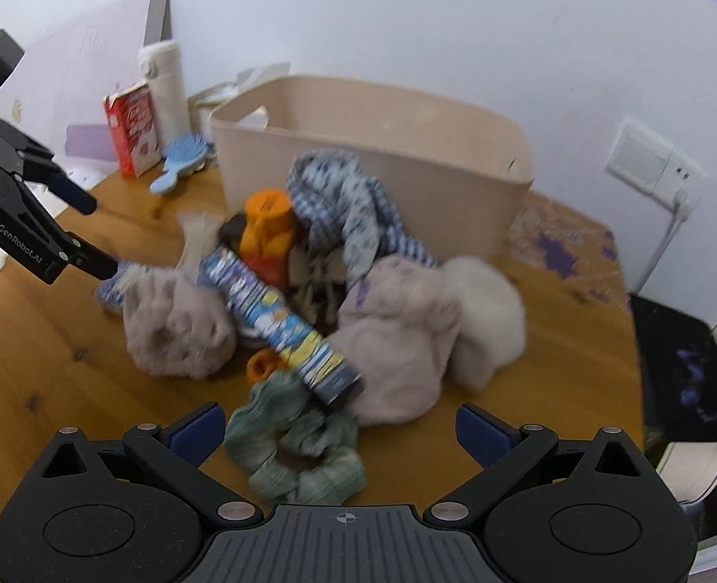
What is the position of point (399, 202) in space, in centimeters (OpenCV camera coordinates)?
(3.2, -6.8, 26.7)

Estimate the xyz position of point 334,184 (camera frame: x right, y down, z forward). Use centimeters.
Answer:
(-1.6, -7.2, 23.2)

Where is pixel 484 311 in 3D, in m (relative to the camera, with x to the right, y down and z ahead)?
(0.088, 0.013, 0.238)

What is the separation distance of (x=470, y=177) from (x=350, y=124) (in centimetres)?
22.8

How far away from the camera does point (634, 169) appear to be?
1.266 feet

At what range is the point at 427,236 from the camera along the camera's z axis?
11.41 inches

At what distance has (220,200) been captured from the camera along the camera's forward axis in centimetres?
38.4

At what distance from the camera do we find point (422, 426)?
228mm

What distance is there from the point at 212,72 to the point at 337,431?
0.58 m

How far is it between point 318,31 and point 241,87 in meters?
0.14

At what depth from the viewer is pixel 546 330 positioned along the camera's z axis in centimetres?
30.0

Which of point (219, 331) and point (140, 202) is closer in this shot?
point (219, 331)

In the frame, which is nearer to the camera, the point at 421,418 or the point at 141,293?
the point at 141,293

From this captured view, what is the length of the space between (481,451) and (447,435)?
137 mm

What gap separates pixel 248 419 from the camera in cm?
16.5

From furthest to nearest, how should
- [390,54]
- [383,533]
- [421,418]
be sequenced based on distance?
[390,54] > [421,418] > [383,533]

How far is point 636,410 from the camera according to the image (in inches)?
9.43

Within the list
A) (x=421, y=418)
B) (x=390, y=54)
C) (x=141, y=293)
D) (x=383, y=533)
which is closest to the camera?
(x=383, y=533)

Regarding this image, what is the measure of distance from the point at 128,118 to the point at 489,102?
0.48m

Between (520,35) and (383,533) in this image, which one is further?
(520,35)

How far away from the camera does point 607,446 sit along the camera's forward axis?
69 mm

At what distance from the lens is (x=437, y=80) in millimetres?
422

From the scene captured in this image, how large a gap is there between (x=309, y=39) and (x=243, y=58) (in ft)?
0.38
